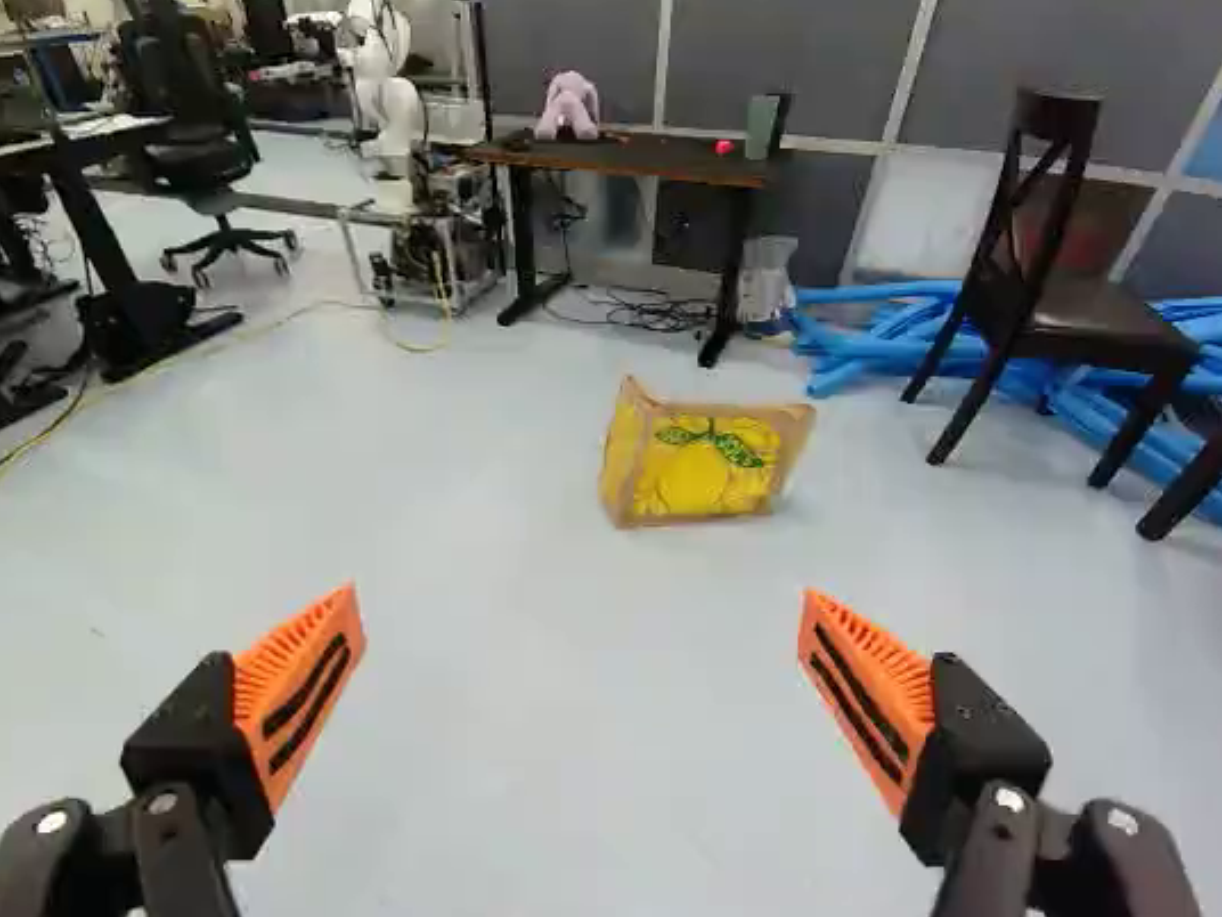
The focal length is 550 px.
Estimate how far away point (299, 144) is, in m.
5.179
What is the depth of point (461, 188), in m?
2.100
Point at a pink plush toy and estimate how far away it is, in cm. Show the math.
Location: (571, 106)
Edges: (567, 71), (567, 135)
Apparent size = 135 - 71 = 64 px
Actual size ≈ 22.0 cm
Distance from the camera = focal length × actual size / apparent size = 550 × 22.0 / 64 = 189.1 cm
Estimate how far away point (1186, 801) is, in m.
0.883
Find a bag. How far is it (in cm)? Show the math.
Location: (703, 459)
Edges: (604, 449), (788, 477)
Apparent size = √((788 - 604)² + (477 - 449)²) = 186 px
Actual size ≈ 46.4 cm
Distance from the camera = focal length × actual size / apparent size = 550 × 46.4 / 186 = 137.2 cm
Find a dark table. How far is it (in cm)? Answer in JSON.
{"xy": [630, 156], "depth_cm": 178.7}
